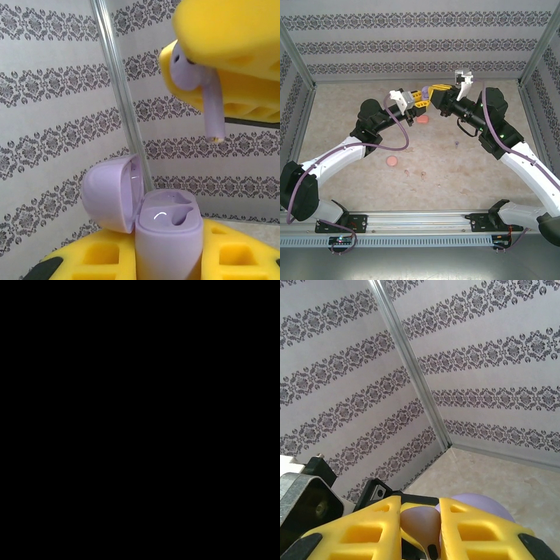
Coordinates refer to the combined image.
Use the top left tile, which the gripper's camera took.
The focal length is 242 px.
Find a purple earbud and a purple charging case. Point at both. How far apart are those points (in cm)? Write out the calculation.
Purple earbud: pixel (211, 100), depth ≈ 7.3 cm
Purple charging case: pixel (166, 231), depth ≈ 6.3 cm
Difference in the image plane ≈ 3.9 cm
Depth difference = 7.3 − 6.3 = 1.0 cm
Distance = √(difference in the image plane² + depth difference²) = √(3.9² + 1.0²) = 4.0 cm
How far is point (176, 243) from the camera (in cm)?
6.2
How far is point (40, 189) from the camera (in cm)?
53.9
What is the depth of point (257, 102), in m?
0.083
